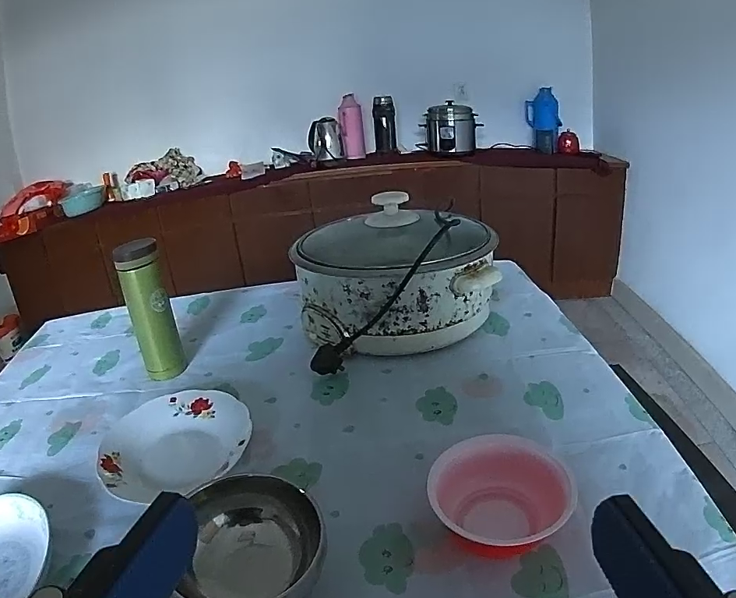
**Question:** Would you say the spot at pixel [215, 501] lies more than 10 cm from where the camera is?
**Answer:** Yes

**Question:** In this picture, how far from the camera is the spot at pixel [177, 157]? (in cm) Roughly is fine.
**Answer:** 257 cm

**Question:** Depth of the spot at pixel [288, 376] from the viewer? (in cm) Roughly is fine.
**Answer:** 60 cm

**Question:** Along the viewing direction, how far away is the spot at pixel [289, 490]? (in cm) Roughly is fine.
**Answer:** 35 cm

**Question:** Find the depth of the spot at pixel [70, 248]. (in cm) Roughly is fine.
**Answer:** 235 cm

**Question:** Work out how far the spot at pixel [680, 289] is from the camera's viewpoint. (in cm) Roughly is fine.
**Answer:** 185 cm

**Question:** In this picture, how far from the camera is the spot at pixel [733, 37]? (in cm) Roughly is fine.
**Answer:** 120 cm

**Question:** Say how far the spot at pixel [215, 501] is from the spot at pixel [70, 248]. (in cm) Roughly is fine.
**Answer:** 260 cm

